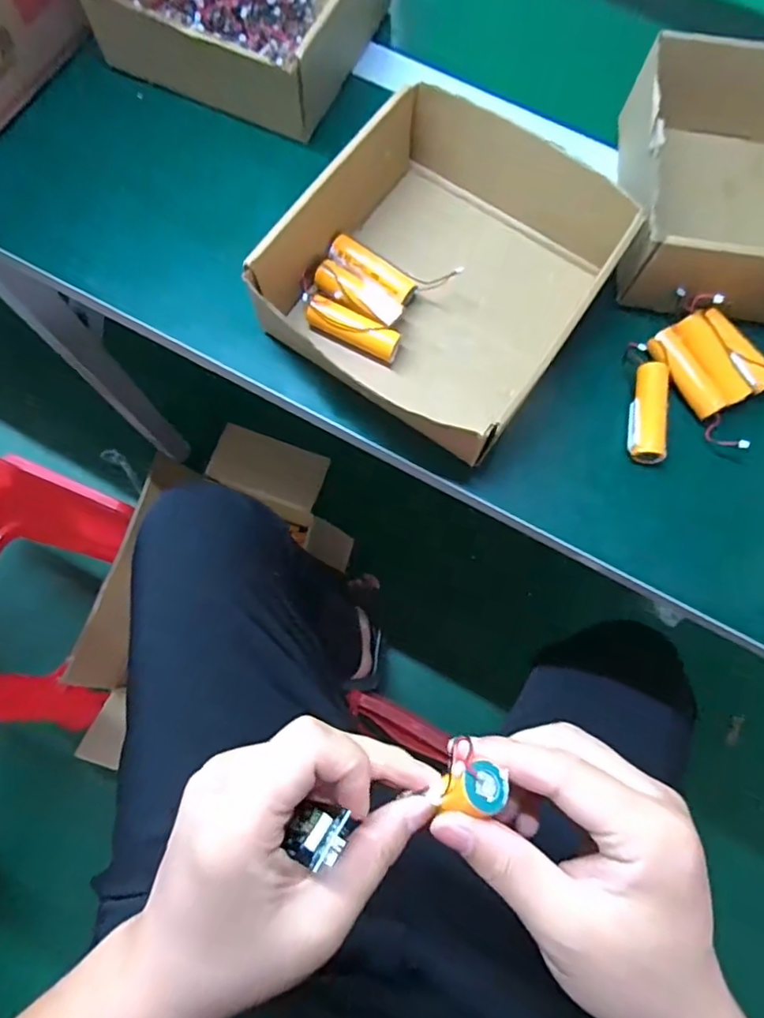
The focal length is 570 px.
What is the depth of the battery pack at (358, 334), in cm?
42.0
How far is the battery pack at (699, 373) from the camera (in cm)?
41.6
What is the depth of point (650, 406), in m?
0.403
